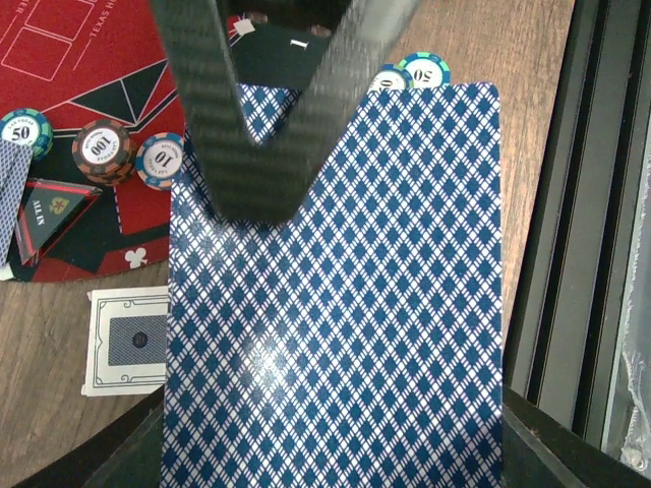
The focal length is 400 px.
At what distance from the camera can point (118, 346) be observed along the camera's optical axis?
0.242 metres

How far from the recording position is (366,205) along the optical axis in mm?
75

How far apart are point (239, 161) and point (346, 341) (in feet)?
0.122

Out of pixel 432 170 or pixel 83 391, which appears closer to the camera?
pixel 432 170

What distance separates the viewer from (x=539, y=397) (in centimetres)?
24.4

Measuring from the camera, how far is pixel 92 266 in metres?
0.270

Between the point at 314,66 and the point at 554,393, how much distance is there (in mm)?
274

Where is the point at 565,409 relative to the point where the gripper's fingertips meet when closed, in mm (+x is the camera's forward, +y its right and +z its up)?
(146, 144, -64)

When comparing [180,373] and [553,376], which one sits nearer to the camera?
[180,373]

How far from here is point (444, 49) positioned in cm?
29.4

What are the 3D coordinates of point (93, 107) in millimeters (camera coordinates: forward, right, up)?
(295, -177, 105)

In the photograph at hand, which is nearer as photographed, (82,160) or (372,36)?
(372,36)

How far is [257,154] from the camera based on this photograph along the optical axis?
0.231ft

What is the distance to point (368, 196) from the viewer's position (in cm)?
7.5

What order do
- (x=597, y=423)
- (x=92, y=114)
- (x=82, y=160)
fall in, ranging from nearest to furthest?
(x=597, y=423)
(x=82, y=160)
(x=92, y=114)

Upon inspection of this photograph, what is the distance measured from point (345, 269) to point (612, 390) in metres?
0.252

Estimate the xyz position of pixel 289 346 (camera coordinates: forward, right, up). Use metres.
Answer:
(0.072, -0.007, -0.018)

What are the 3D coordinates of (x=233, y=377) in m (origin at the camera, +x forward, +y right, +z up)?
(0.071, -0.017, -0.023)

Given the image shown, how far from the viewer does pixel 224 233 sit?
74mm

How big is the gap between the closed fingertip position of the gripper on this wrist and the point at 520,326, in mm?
201

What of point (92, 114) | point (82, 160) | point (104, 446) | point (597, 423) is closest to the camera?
point (104, 446)

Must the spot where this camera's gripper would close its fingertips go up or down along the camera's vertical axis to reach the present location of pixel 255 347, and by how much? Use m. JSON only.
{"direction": "up", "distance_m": 0.017}

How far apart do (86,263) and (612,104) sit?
0.384 metres

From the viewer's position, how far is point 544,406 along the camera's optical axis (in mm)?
242

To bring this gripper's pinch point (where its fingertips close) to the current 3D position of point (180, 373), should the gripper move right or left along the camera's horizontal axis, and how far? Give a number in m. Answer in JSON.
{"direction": "left", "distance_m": 0.027}
